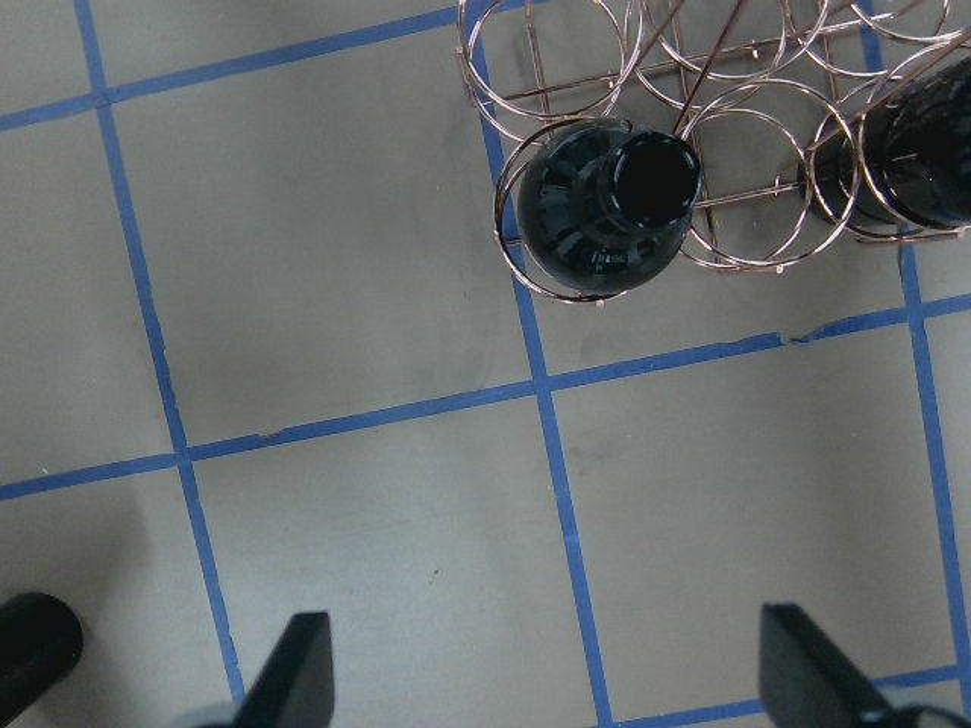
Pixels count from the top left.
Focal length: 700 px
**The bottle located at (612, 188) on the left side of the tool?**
no

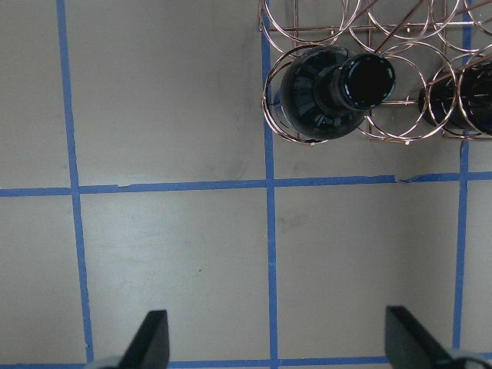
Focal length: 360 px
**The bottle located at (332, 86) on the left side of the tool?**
no

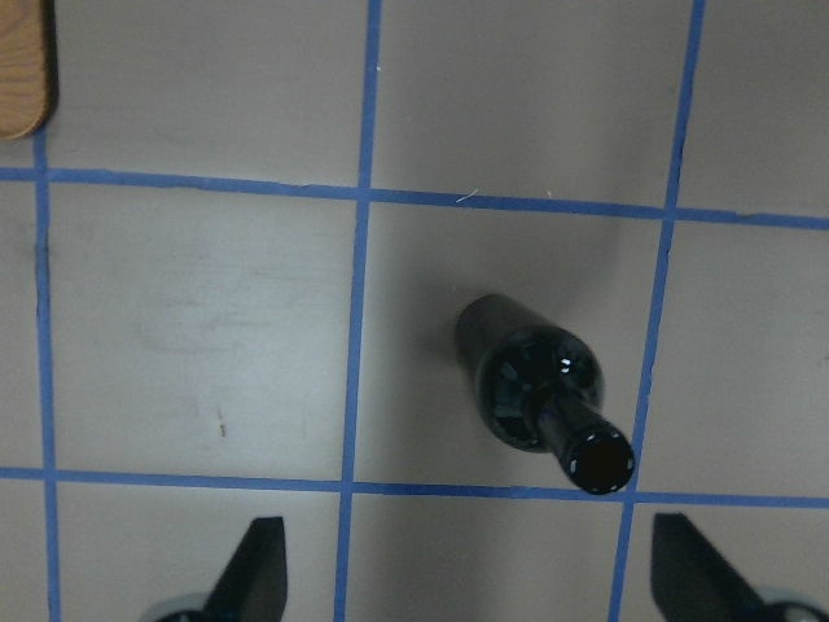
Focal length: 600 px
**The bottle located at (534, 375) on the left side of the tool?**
no

